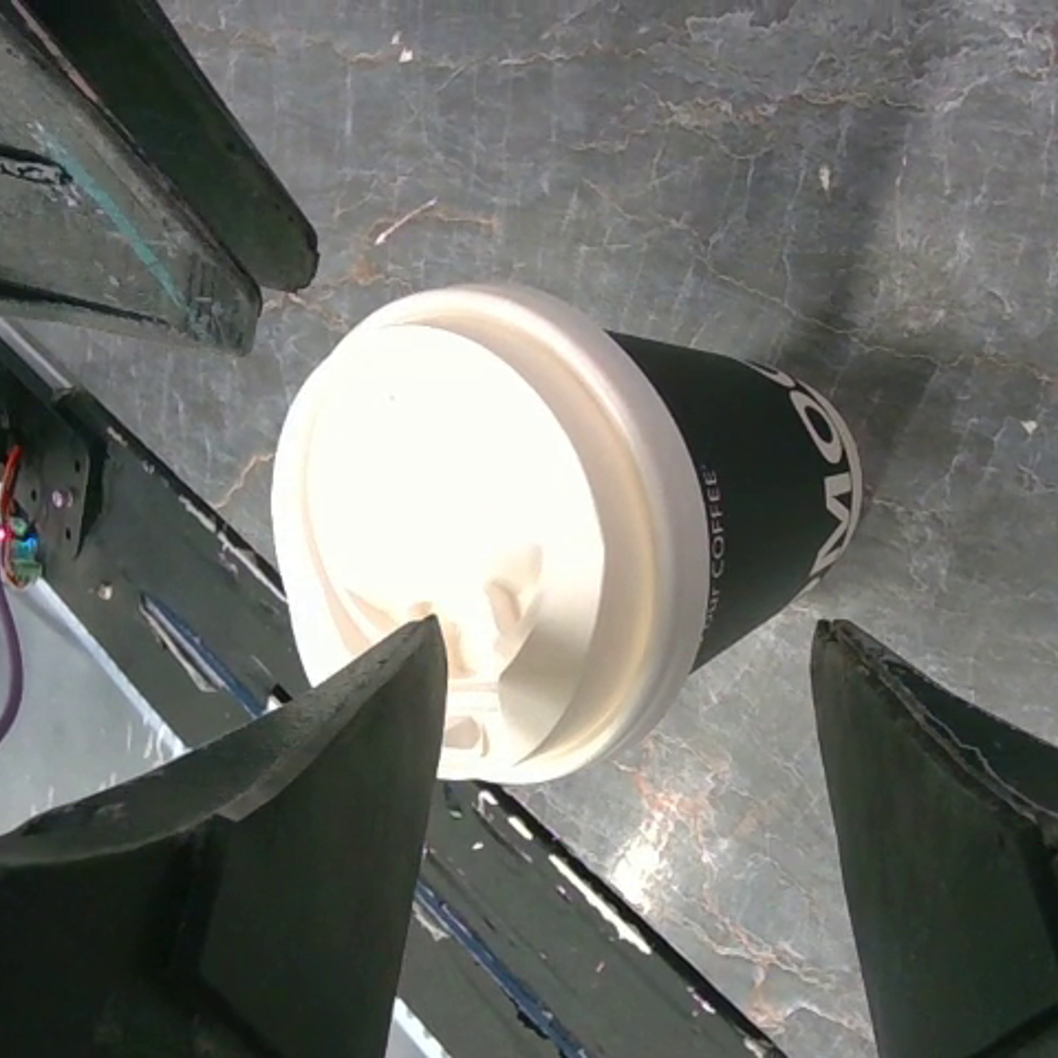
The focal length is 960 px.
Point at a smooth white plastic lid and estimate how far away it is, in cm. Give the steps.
Location: (481, 468)
Opposite edges: (455, 290), (525, 781)
Apparent size = √((525 − 455)² + (781 − 290)²) = 496 px
Actual size ≈ 8.3 cm
Distance from the camera = focal length × actual size ÷ apparent size = 960 × 8.3 ÷ 496 = 16.1 cm
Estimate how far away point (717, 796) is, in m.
0.284
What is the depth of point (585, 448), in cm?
14.2
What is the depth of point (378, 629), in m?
0.170
